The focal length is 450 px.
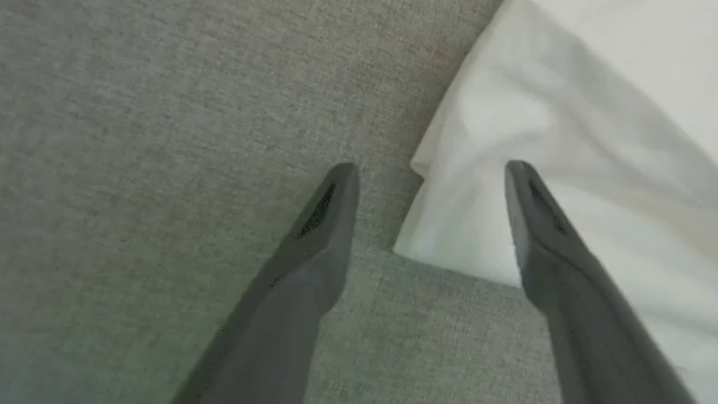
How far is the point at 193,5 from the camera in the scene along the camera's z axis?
119 mm

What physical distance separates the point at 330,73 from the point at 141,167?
0.053 metres

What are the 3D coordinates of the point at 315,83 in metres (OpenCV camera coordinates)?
(-0.012, -0.033, 0.124)

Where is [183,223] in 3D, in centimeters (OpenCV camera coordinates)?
(-4.4, 0.5, 12.0)

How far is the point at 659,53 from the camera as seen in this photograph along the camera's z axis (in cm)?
14.6

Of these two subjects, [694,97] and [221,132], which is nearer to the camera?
[221,132]

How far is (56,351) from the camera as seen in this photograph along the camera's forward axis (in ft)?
0.377

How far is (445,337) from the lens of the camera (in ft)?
0.440

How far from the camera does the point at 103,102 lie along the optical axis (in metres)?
0.115

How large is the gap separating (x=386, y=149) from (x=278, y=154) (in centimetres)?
3.0

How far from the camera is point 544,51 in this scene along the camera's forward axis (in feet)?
0.425

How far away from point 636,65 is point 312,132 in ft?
0.385

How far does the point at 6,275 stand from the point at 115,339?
0.091 ft

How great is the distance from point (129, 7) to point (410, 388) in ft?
0.419

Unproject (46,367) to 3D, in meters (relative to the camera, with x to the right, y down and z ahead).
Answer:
(-0.071, 0.038, 0.115)

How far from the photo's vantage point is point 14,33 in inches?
4.36

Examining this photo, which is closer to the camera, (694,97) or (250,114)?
(250,114)

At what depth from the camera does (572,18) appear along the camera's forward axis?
139mm

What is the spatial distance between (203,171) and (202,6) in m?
0.044

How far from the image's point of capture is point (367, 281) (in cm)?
12.9
